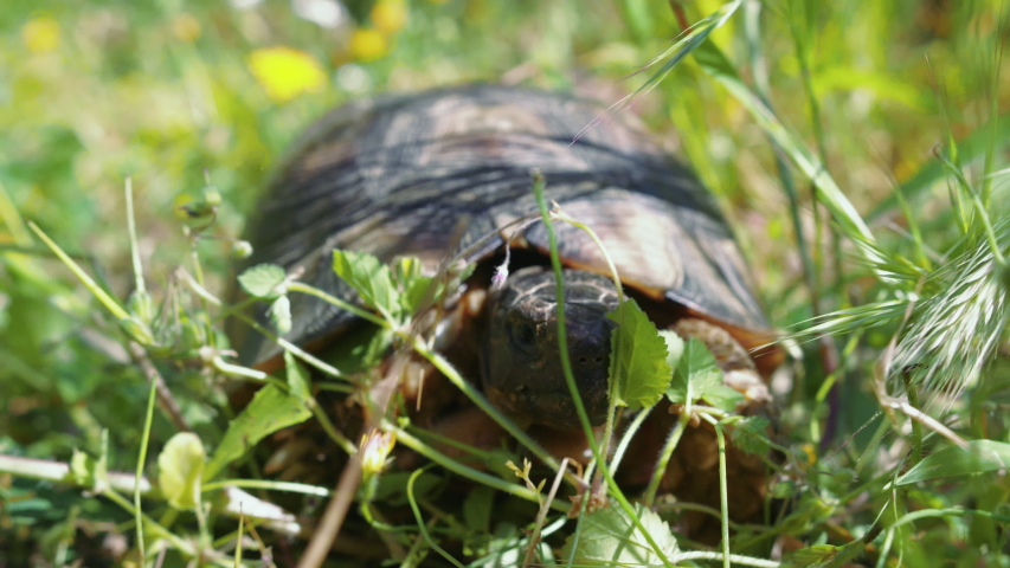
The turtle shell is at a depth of 263 millimeters.
